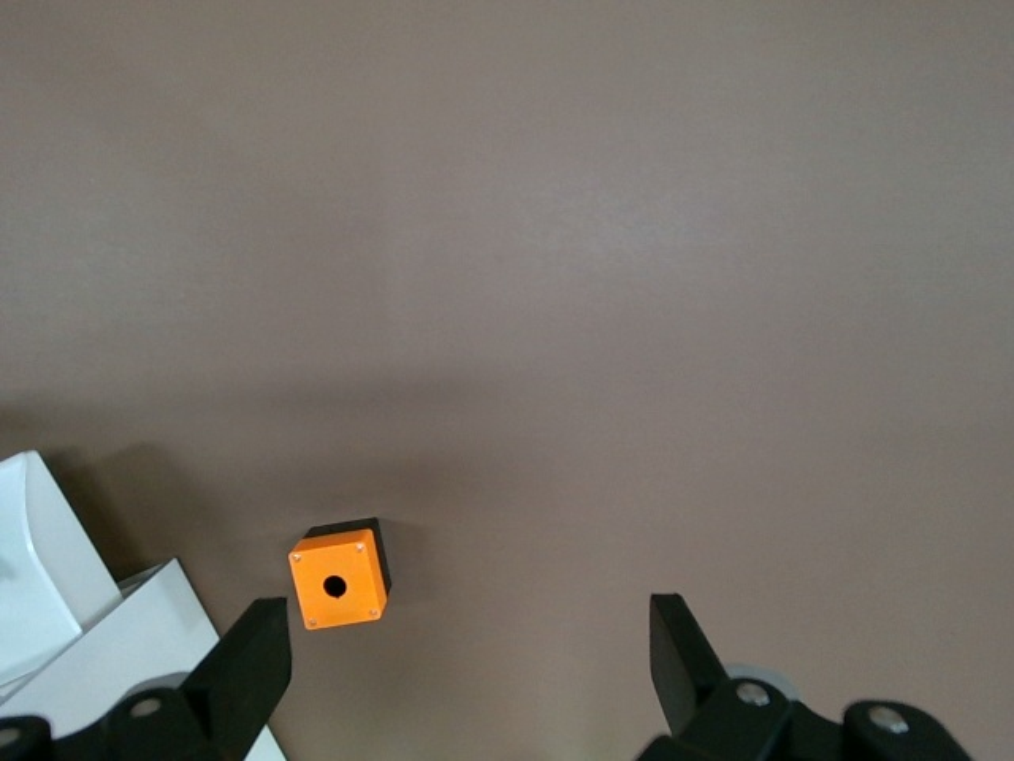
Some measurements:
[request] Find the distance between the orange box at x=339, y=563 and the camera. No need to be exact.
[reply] The camera is 56cm from the orange box at x=339, y=563.
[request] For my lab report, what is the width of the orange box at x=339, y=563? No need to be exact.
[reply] My estimate is 9cm.
